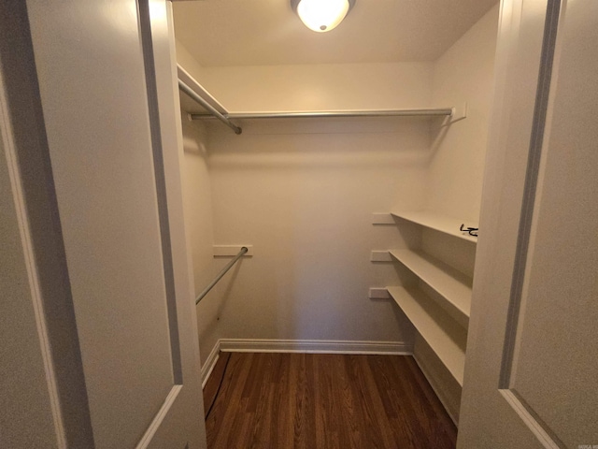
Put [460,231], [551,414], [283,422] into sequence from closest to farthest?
[551,414] < [460,231] < [283,422]

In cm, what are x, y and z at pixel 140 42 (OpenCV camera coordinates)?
(-35, -40, 48)

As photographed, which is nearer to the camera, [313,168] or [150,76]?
[150,76]

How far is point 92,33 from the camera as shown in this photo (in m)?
0.37

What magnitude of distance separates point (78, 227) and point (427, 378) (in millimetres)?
2225

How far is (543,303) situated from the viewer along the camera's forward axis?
1.50 ft

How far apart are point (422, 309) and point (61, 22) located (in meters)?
2.01

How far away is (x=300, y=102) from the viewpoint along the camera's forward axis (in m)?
1.74

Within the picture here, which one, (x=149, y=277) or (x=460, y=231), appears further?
(x=460, y=231)

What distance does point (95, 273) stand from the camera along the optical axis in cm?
36

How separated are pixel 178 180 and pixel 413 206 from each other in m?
1.74

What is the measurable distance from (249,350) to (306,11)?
2.43m

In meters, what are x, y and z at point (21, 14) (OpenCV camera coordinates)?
(-0.34, -0.26, 0.27)

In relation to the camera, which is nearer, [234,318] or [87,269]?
[87,269]

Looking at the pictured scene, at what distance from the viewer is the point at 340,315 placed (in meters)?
1.95

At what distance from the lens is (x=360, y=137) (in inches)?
68.3

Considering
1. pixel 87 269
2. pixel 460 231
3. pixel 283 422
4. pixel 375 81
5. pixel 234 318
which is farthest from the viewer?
pixel 234 318

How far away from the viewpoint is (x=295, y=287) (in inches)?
76.7

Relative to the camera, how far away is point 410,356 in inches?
75.8

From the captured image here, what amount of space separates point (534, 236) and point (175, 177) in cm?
86

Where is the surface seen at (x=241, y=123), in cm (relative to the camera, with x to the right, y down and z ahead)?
(-45, -80, 173)

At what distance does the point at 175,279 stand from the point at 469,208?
61.3 inches

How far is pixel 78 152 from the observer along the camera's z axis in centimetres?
34
